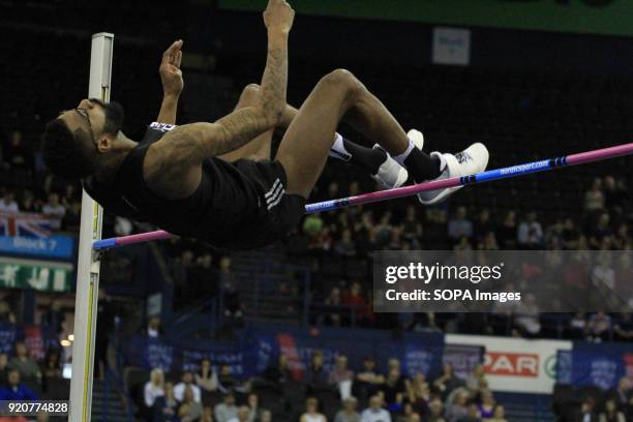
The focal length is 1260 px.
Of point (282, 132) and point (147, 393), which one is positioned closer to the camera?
point (282, 132)

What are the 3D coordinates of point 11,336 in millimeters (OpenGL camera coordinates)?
(-3148, -1299, -13023)

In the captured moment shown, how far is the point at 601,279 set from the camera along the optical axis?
10031 millimetres

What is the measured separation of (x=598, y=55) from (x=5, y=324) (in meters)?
12.1

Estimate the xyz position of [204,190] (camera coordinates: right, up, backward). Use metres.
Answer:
(-0.42, 0.08, -4.73)

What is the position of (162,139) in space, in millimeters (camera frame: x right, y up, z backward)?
(-556, 260, -4562)

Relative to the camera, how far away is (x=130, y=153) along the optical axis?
4609 mm

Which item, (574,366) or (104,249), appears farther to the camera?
(574,366)

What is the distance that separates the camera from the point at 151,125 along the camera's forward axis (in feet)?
16.7

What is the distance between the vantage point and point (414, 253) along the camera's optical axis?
23.0 feet

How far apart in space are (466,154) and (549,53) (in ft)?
54.1

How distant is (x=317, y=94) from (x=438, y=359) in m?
9.80

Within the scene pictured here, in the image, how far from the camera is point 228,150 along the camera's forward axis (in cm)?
460

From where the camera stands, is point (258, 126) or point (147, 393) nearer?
point (258, 126)

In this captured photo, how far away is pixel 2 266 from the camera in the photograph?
14.1 m

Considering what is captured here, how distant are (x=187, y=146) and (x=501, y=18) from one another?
1740cm

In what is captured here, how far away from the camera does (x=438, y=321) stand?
1599cm

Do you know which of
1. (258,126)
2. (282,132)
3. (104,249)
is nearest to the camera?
(258,126)

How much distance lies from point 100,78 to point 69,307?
7.96 meters

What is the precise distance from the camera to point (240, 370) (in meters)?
14.2

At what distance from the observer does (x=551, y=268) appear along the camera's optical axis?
10.7 m

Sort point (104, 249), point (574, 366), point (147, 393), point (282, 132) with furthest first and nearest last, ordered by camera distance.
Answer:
point (574, 366), point (147, 393), point (104, 249), point (282, 132)

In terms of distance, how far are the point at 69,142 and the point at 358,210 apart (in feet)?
44.5
